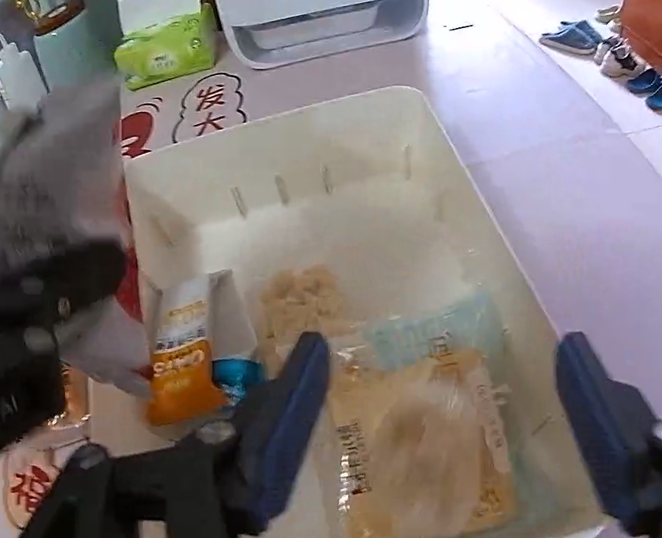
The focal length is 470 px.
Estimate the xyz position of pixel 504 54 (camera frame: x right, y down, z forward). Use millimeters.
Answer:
(197, -255, 476)

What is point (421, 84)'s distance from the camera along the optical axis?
459 millimetres

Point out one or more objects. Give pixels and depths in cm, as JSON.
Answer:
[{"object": "orange packet", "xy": [184, 365], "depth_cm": 26.7}, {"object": "green tissue box", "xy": [165, 55], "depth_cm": 52.4}, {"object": "white plastic bin", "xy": [458, 175], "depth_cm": 27.2}]

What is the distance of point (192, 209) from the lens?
0.365 metres

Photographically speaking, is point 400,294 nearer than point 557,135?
Yes

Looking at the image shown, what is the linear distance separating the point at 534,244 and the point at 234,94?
373 mm

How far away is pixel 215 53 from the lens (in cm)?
56.4

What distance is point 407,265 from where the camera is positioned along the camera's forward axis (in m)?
0.330

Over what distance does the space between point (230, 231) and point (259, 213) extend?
0.029 metres

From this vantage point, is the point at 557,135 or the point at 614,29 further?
the point at 614,29

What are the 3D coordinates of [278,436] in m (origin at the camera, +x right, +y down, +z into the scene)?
(-0.011, 0.032, 0.086)

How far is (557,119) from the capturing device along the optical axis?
1.304 feet

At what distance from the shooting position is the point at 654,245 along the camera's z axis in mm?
301

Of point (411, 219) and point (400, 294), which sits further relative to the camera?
point (411, 219)

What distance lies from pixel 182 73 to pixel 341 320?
0.439m

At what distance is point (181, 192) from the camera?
352 mm

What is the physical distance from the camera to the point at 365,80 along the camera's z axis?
0.479 meters

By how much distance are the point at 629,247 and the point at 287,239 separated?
0.887 ft
